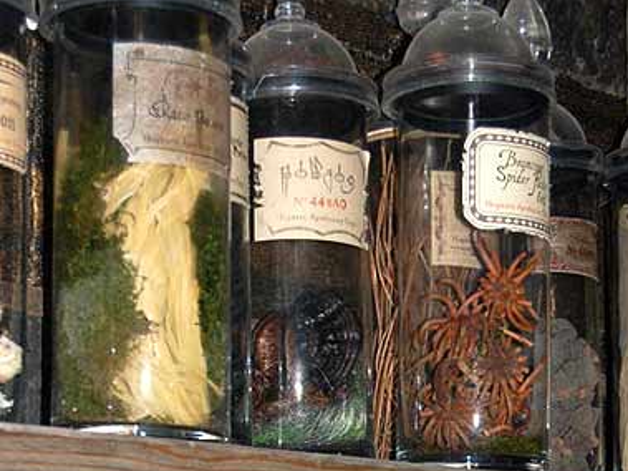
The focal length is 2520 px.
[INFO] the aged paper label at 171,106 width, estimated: 0.08m
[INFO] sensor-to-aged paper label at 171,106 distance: 1.51m
